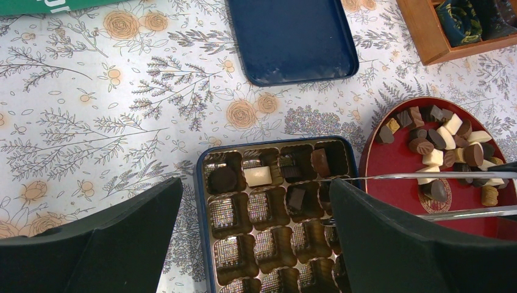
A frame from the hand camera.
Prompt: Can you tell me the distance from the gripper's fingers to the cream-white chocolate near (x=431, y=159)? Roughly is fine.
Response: 0.37 m from the fingertips.

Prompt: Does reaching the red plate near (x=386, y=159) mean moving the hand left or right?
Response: From what I can see, right.

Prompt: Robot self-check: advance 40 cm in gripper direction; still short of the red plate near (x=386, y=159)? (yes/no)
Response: No

